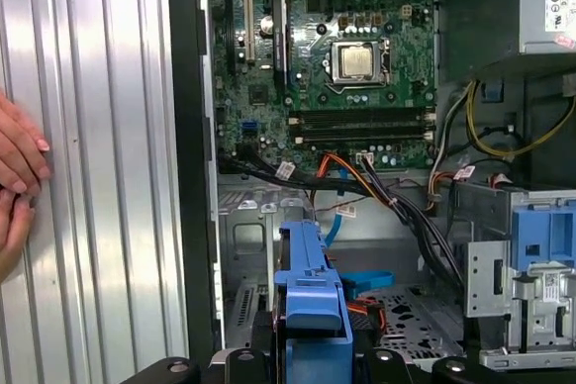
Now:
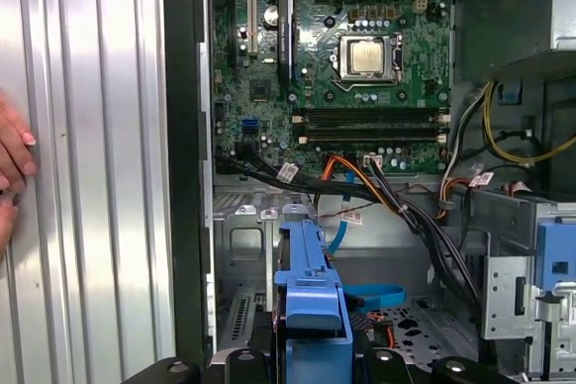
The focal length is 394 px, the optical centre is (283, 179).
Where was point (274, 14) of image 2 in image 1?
[270, 23]
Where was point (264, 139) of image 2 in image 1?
[263, 140]
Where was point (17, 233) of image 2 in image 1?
[33, 232]
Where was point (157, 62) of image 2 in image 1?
[162, 71]
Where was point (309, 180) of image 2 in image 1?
[305, 177]
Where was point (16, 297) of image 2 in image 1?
[34, 294]
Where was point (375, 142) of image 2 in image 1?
[366, 140]
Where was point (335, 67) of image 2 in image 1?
[327, 72]
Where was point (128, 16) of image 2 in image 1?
[133, 28]
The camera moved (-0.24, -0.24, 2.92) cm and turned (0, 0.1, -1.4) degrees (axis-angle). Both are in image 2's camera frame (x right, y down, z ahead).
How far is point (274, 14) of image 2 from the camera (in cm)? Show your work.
Same point in image 1: (270, 23)
Lens distortion: small
Without the rotation = (270, 23) rotated by (0, -0.1, 1.4) degrees = (273, 23)
Disparity in y = 23 - 14 = 9 px, too small to triangulate
Estimated depth: about 39.4 cm
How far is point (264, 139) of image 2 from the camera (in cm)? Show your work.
Same point in image 1: (263, 140)
Lens distortion: small
Without the rotation = (263, 140) rotated by (0, -0.1, 1.4) degrees = (263, 140)
Disparity in x = 263 - 264 = -1 px, too small to triangulate
Estimated depth: about 40.7 cm
